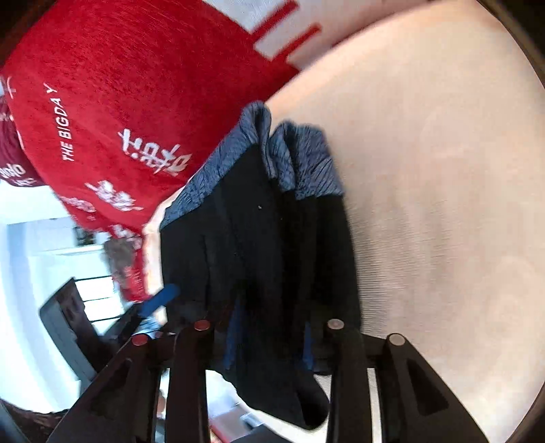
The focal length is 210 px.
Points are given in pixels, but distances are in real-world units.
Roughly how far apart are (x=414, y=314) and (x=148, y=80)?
326 mm

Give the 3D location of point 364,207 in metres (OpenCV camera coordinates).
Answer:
(0.068, -0.017, 0.137)

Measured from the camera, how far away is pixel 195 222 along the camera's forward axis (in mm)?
184

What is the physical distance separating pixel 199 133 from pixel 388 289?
29.8cm

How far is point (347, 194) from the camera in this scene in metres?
0.147

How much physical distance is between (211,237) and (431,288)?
0.162m

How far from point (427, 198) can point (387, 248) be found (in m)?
0.044

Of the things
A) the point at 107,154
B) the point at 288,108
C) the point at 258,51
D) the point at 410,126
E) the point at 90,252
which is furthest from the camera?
the point at 90,252

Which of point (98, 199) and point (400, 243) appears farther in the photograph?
point (98, 199)

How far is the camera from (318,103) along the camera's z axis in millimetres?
159

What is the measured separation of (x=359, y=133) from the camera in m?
0.135

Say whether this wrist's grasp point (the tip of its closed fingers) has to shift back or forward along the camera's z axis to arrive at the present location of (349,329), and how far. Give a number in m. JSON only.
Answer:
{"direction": "back", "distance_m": 0.060}

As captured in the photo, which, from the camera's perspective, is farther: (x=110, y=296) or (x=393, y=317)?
(x=110, y=296)

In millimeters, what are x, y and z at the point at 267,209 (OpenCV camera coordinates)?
(-1, -12, 114)

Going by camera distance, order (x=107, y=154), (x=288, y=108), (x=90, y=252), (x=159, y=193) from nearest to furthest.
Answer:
1. (x=288, y=108)
2. (x=107, y=154)
3. (x=159, y=193)
4. (x=90, y=252)

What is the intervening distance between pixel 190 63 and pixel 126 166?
346 millimetres

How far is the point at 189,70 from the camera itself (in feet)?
0.509

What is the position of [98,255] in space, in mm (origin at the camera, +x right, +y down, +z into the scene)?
(-3216, 450, 2946)

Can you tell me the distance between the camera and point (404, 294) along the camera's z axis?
111 mm

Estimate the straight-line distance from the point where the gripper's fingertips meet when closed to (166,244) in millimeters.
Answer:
181

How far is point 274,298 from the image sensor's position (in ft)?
0.365

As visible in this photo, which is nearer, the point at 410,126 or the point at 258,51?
the point at 410,126

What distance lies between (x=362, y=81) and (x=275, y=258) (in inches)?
6.10

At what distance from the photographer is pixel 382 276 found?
0.411ft

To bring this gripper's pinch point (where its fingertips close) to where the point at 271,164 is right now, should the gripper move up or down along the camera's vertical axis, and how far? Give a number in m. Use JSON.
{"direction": "up", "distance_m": 0.075}

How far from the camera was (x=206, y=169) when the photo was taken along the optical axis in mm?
167

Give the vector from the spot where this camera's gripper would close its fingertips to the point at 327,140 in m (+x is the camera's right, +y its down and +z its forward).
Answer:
(0.048, -0.112, 0.029)
